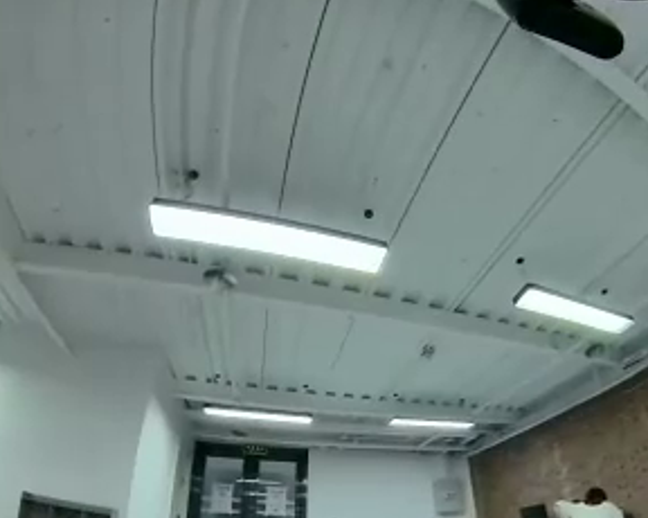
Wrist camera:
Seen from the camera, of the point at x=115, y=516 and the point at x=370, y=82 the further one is the point at x=115, y=516.
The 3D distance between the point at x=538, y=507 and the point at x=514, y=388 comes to 1.82m.
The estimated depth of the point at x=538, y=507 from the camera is 3.10m.
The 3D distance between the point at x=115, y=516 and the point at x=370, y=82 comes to 3.51m.
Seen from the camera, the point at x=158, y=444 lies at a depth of 3.21m.
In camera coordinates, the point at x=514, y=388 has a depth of 3.66m.
